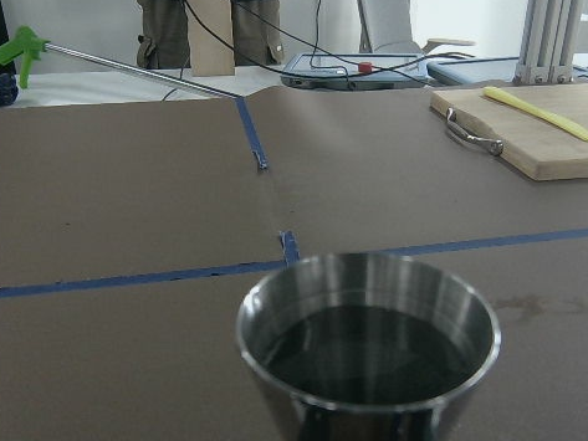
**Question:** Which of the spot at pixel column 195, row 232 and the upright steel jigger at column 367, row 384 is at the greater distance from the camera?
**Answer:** spot at pixel column 195, row 232

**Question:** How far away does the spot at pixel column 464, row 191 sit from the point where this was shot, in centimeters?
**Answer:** 44.6

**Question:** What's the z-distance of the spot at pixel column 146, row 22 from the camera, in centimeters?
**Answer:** 162.9

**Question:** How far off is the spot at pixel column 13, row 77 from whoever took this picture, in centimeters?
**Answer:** 107.1

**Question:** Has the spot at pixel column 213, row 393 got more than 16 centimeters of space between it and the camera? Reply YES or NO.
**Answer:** YES

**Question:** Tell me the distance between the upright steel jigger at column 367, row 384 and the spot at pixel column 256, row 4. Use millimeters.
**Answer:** 1602

